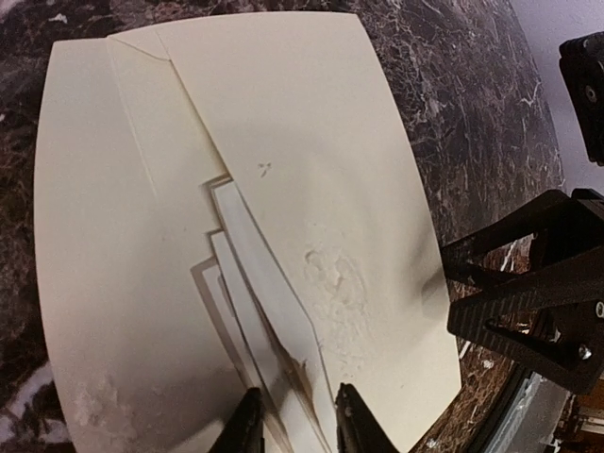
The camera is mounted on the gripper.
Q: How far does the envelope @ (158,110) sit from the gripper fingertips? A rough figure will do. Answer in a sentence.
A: Measured from the fingertips, the envelope is 98 mm away.
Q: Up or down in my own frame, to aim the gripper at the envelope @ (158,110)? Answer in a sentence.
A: In gripper coordinates, the vertical direction toward the envelope @ (158,110) is up.
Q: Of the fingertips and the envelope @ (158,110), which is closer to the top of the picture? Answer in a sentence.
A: The envelope @ (158,110) is closer to the top edge than the fingertips.
